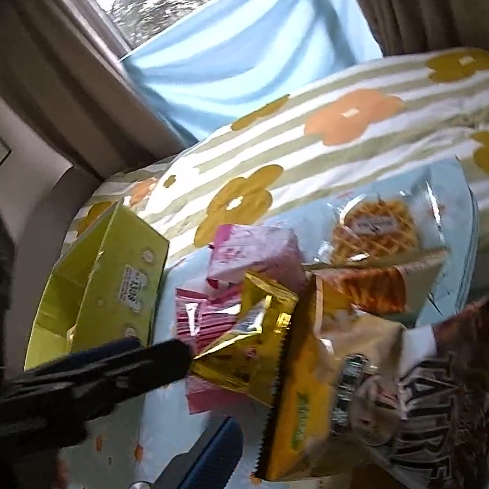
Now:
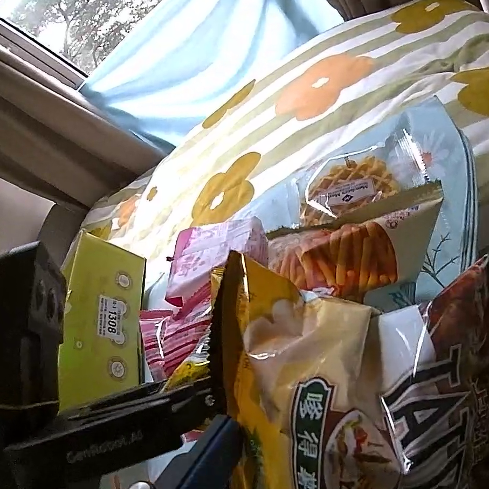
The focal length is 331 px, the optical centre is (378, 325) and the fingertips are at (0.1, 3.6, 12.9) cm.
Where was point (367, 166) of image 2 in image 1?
[394, 207]
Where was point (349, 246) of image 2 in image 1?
[373, 281]
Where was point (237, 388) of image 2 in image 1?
[298, 365]
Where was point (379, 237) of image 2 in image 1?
[396, 278]
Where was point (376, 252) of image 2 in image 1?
[392, 288]
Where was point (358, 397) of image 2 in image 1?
[382, 373]
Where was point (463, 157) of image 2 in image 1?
[470, 216]
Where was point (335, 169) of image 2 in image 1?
[368, 204]
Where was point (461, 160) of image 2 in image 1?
[468, 218]
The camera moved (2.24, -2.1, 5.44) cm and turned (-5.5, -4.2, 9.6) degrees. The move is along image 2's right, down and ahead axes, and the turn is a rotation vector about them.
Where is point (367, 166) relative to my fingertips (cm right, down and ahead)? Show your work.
In image 1: (394, 207)
Lens distortion: large, but it mostly cancels out here
Corrected for the turn = (394, 207) rotated by (5.5, 4.2, -9.6) degrees = (396, 166)
Shift in x = 396 - 367 = 29 px
Pixels from centre = 396 - 378 = 18 px
Depth = (focal length * move right - pixels from centre * move ahead) / shift = (331 * 2.24 - 18 * 5.44) / 29 = (741.44 - 97.92) / 29 = 643.52 / 29 = 22.2 cm
Right of the camera ~ -0.8 cm
Down from the camera ~ -11.6 cm
Offset = (right, down, depth) - fingertips = (-0.8, -11.6, 22.2) - (0.1, 3.6, 12.9) = (-0.9, -15.2, 9.3) cm
If I closed now, would that point be between the fingertips? no
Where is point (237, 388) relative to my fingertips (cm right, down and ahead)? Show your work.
In image 1: (298, 365)
Lens distortion: too large to triangulate
Estimated depth ~ 11.0 cm
Right of the camera ~ -5.1 cm
Down from the camera ~ 2.3 cm
Offset = (right, down, depth) - fingertips = (-5.1, 2.3, 11.0) - (0.1, 3.6, 12.9) = (-5.2, -1.3, -1.9) cm
If I closed now, would that point be between the fingertips? no
